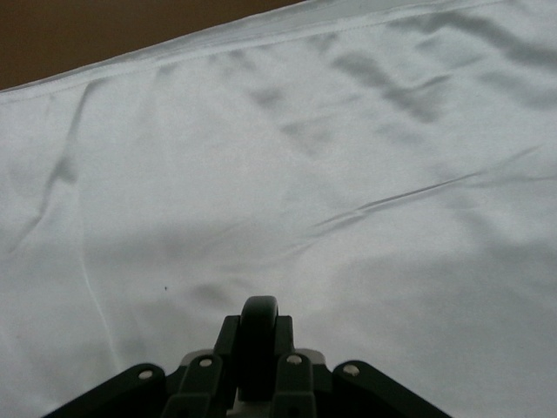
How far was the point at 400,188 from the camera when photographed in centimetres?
27.0

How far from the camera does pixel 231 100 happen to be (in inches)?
11.11

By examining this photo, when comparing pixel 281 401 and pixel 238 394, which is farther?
pixel 238 394

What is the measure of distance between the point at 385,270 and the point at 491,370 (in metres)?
0.116

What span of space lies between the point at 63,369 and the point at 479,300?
0.375 metres

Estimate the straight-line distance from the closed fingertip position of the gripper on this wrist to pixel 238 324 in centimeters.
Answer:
1.8

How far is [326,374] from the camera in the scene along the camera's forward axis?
0.383 ft

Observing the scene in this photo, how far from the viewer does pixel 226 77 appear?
282 mm

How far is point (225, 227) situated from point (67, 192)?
15.0cm

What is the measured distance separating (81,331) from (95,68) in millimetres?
238

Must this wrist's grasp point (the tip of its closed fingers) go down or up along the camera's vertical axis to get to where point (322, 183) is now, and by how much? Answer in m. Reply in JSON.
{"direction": "up", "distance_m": 0.082}

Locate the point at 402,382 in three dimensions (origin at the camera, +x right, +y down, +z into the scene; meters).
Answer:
(0.101, 0.143, 0.278)

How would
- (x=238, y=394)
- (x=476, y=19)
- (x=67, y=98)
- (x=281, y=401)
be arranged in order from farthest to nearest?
(x=67, y=98) > (x=476, y=19) > (x=238, y=394) > (x=281, y=401)

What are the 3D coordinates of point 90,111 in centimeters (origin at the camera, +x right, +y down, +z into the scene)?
(-16.9, -8.7, 29.6)

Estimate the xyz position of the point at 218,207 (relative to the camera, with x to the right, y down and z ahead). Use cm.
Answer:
(-5.3, -0.2, 28.8)

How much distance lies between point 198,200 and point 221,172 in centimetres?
3.1

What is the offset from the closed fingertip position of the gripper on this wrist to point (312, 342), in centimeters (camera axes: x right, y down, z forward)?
(3.8, 5.2, 12.1)

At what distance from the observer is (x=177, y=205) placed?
29.2 centimetres

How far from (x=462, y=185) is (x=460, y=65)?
3.65 inches

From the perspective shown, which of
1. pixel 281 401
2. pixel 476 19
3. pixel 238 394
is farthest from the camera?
pixel 476 19

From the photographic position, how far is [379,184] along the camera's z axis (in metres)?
0.271

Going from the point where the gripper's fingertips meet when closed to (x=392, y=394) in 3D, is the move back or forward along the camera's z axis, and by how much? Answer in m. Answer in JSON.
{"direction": "back", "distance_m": 0.067}

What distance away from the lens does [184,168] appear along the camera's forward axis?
0.289 metres

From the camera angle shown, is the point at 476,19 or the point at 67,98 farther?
the point at 67,98

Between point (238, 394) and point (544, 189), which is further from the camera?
point (544, 189)

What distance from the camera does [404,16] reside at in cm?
26.4

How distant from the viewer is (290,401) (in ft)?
0.292
